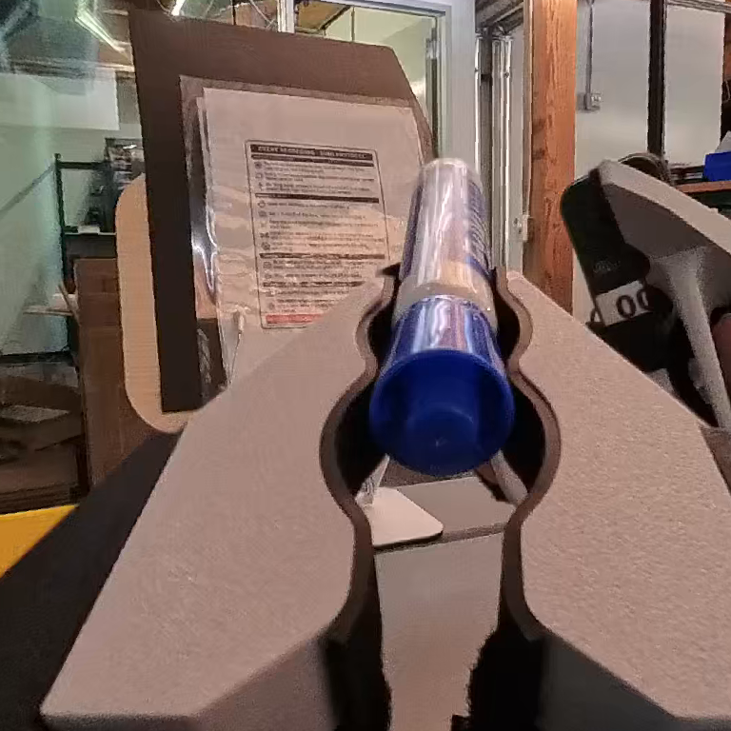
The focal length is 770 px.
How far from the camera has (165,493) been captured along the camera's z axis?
9.0cm

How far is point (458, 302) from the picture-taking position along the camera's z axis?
11.1 cm

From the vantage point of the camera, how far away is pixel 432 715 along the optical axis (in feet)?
1.499

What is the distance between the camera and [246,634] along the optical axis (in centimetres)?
7.3

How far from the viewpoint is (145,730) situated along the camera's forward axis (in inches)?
2.63

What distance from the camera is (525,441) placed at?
0.102 meters
